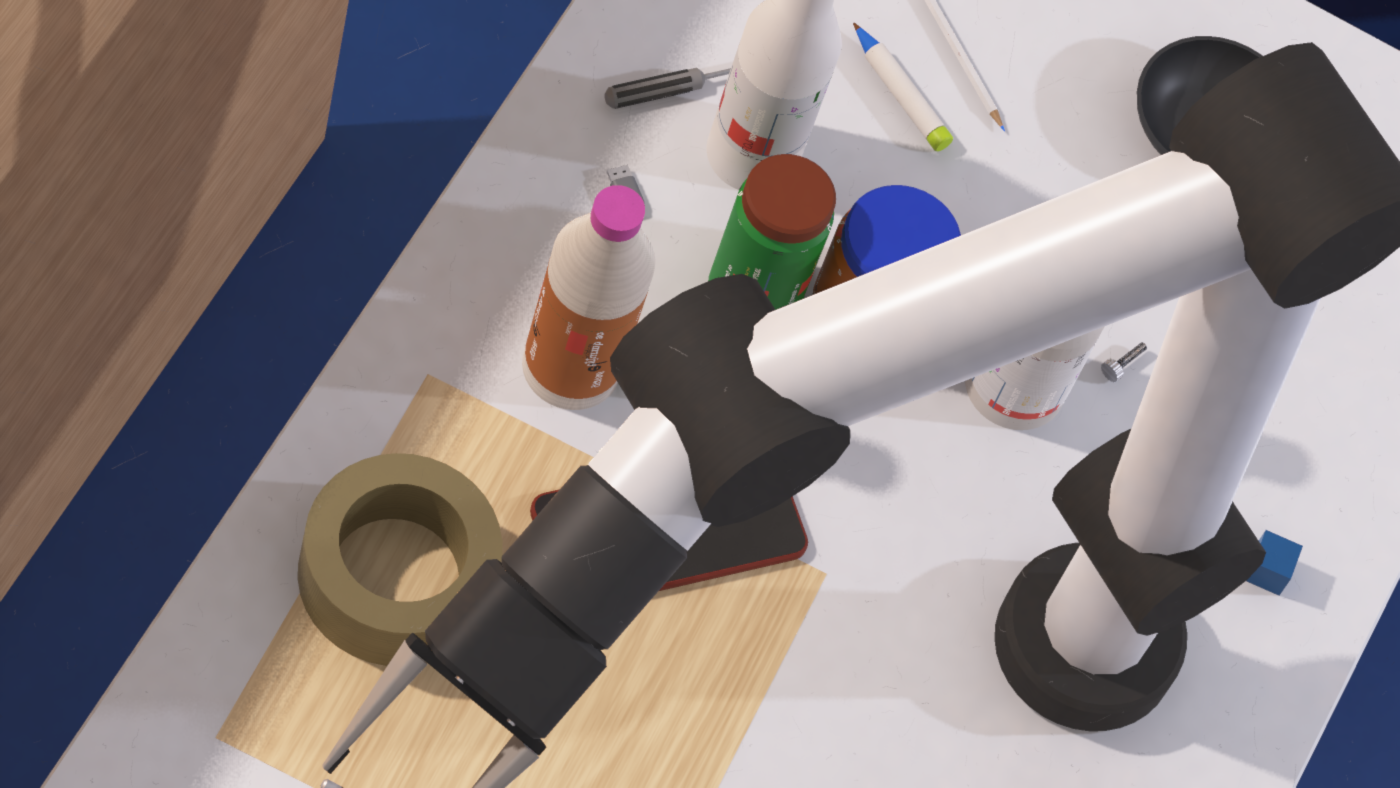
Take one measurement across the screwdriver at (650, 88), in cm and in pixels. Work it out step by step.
Actual size ≈ 8.5 cm
Endpoints: (605, 99), (729, 71)
Size in pixels = √((729 - 605)² + (99 - 71)²) = 127 px
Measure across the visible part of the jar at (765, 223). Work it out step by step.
Actual size ≈ 5.9 cm
Endpoints: (732, 210), (823, 246)
Size in pixels = √((823 - 732)² + (246 - 210)²) = 98 px
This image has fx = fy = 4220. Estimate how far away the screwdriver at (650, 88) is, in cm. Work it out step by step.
Distance = focal length × actual size / size in pixels = 4220 × 8.5 / 127 = 282.4 cm
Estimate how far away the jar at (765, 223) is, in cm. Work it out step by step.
Distance = focal length × actual size / size in pixels = 4220 × 5.9 / 98 = 254.1 cm
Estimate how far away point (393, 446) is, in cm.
254.2
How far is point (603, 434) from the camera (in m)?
2.570
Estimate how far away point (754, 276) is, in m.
2.559
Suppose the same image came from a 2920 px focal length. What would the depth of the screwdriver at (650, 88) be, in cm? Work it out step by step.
Distance = focal length × actual size / size in pixels = 2920 × 8.5 / 127 = 195.4 cm
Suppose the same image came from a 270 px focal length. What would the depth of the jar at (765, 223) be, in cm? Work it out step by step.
Distance = focal length × actual size / size in pixels = 270 × 5.9 / 98 = 16.3 cm
